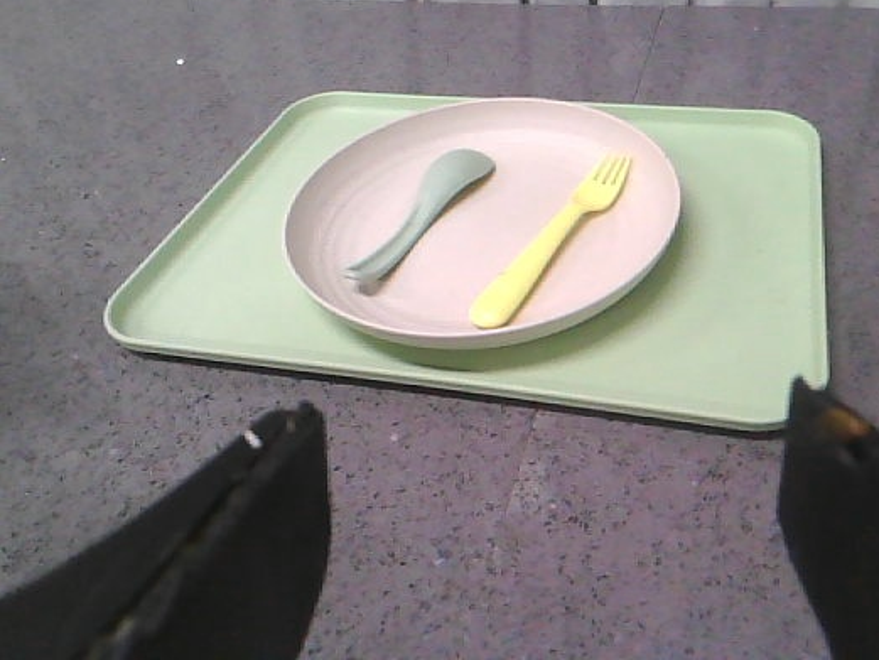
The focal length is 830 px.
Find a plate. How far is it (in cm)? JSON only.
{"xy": [544, 144], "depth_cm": 55.0}
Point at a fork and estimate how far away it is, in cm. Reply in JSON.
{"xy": [596, 194], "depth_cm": 50.2}
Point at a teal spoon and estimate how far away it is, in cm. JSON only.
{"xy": [458, 169], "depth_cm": 52.1}
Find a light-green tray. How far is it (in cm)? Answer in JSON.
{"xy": [709, 343], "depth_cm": 41.0}
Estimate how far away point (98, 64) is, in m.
0.747
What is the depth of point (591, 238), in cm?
47.8
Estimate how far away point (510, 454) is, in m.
0.372
